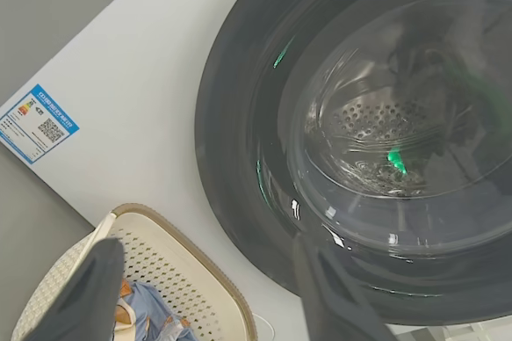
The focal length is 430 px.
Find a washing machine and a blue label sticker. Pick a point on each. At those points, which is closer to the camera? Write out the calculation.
Washing machine: at (476, 38), depth ≈ 39.7 cm
Blue label sticker: at (34, 126), depth ≈ 50.7 cm
Depths: 39.7 < 50.7
Closer to the camera: washing machine
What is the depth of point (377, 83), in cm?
45.2
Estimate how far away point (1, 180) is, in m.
0.540
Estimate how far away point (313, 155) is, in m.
0.513
